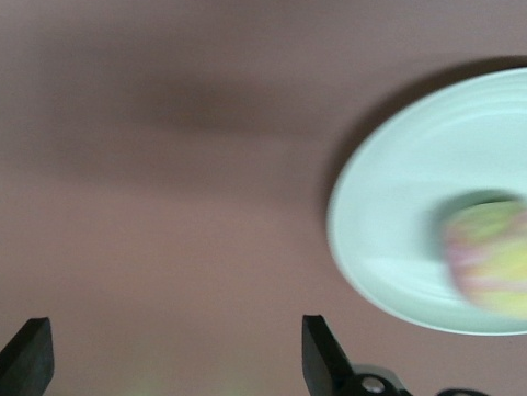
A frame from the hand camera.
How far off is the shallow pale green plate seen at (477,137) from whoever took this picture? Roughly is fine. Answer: Approximately 29 centimeters.
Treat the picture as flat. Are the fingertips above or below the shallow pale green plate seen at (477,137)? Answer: The fingertips appear below the shallow pale green plate seen at (477,137) in the picture.
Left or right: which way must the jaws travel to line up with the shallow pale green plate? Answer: Right, no doubt.
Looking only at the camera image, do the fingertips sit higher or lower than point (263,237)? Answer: In the camera image, the fingertips appear lower than point (263,237).
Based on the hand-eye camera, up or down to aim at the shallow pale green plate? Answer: Needs to go up.
